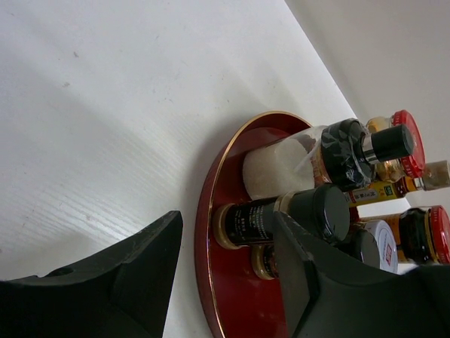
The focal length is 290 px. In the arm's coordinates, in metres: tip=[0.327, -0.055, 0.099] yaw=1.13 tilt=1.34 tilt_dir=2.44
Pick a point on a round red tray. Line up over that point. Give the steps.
Round red tray: at (242, 303)
Spot straight below the gripper: (138, 236)
Error right in the picture ≈ 0.105 m
Error up in the picture ≈ -0.047 m
Picture right, in the arm's axes = (cos(yaw), sin(yaw)) = (cos(1.13), sin(1.13)) = (0.427, 0.904)
Picture up, in the arm's axes = (-sin(yaw), cos(yaw)) = (-0.904, 0.427)
Move = error right · picture right + error up · picture up = 0.105 · (0.427, 0.904) + (-0.047) · (-0.904, 0.427) = (0.087, 0.075) m
Target = tip + move = (0.327, -0.055) + (0.087, 0.075) = (0.414, 0.020) m
Distance to move = √(0.087² + 0.075²) = 0.115 m
Lined up before moving (within 0.02 m)? 0.115 ≥ 0.02, so no
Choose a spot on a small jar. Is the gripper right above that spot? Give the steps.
Small jar: at (319, 209)
Spot straight below the gripper: (138, 236)
Error right in the picture ≈ 0.059 m
Error up in the picture ≈ 0.013 m
Picture right, in the arm's axes = (cos(yaw), sin(yaw)) = (cos(1.13), sin(1.13)) = (0.427, 0.904)
Picture up, in the arm's axes = (-sin(yaw), cos(yaw)) = (-0.904, 0.427)
Move = error right · picture right + error up · picture up = 0.059 · (0.427, 0.904) + 0.013 · (-0.904, 0.427) = (0.013, 0.059) m
Target = tip + move = (0.327, -0.055) + (0.013, 0.059) = (0.340, 0.004) m
Distance to move = √(0.013² + 0.059²) = 0.060 m
Lined up (within 0.02 m)? 0.060 ≥ 0.02, so no
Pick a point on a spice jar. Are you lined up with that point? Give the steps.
Spice jar: at (339, 154)
Spot straight below the gripper: (138, 236)
Error right in the picture ≈ 0.097 m
Error up in the picture ≈ 0.062 m
Picture right, in the arm's axes = (cos(yaw), sin(yaw)) = (cos(1.13), sin(1.13)) = (0.427, 0.904)
Picture up, in the arm's axes = (-sin(yaw), cos(yaw)) = (-0.904, 0.427)
Move = error right · picture right + error up · picture up = 0.097 · (0.427, 0.904) + 0.062 · (-0.904, 0.427) = (-0.015, 0.114) m
Target = tip + move = (0.327, -0.055) + (-0.015, 0.114) = (0.312, 0.059) m
Distance to move = √((-0.015)² + 0.114²) = 0.115 m
Lined up (within 0.02 m)? 0.115 ≥ 0.02, so no
